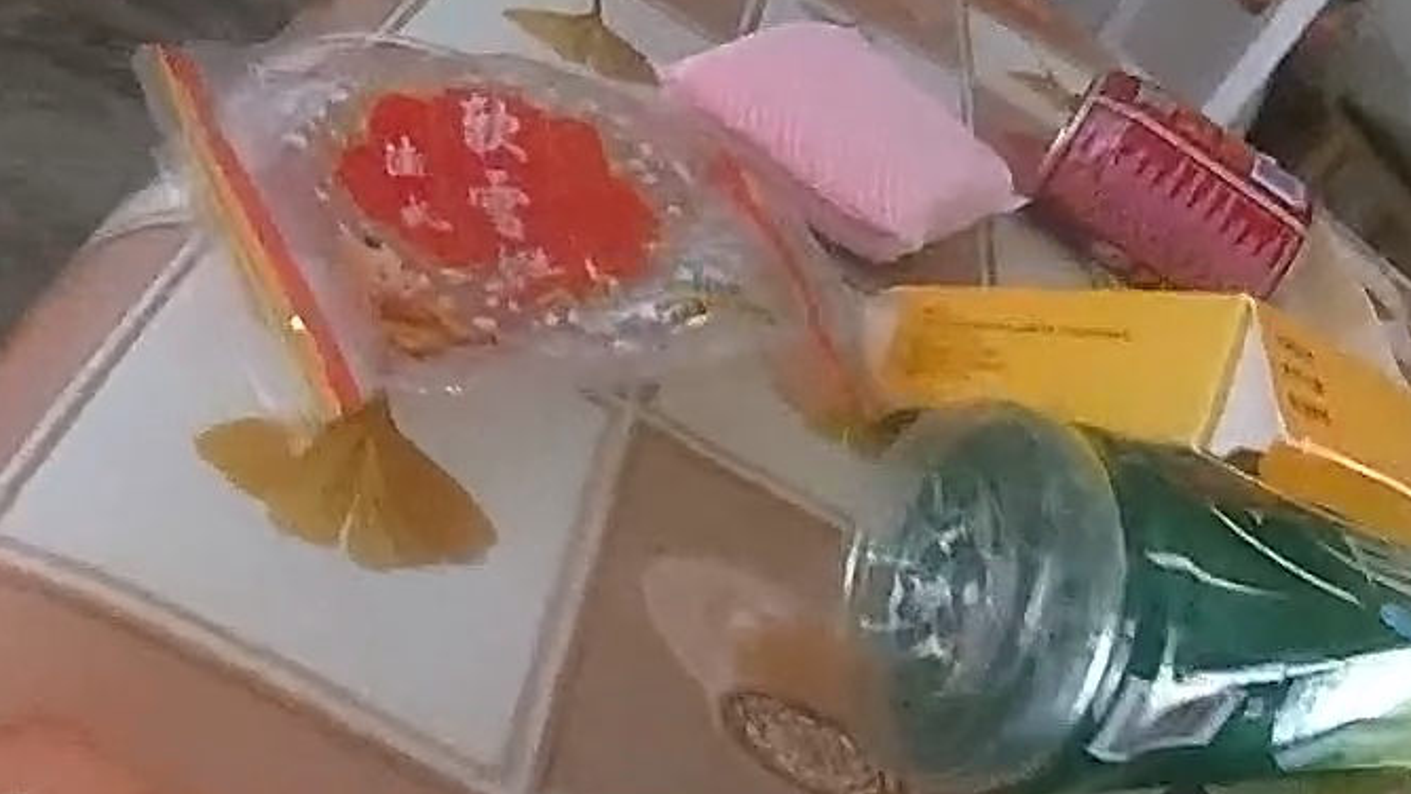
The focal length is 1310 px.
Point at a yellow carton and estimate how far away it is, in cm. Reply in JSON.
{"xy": [1207, 372], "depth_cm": 21.3}
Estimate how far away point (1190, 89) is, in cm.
180.8
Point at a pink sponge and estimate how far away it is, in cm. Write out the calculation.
Pixel: (890, 172)
Edges: (743, 36), (951, 232)
Size in the image = √((951 - 743)² + (232 - 36)²) = 286 px
Physical size ≈ 8.2 cm
Depth = focal length × physical size / size in the image = 1310 × 8.2 / 286 = 37.6 cm
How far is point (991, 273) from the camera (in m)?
0.40
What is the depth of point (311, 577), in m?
0.21
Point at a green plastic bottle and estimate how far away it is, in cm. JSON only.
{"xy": [1078, 609], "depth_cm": 19.9}
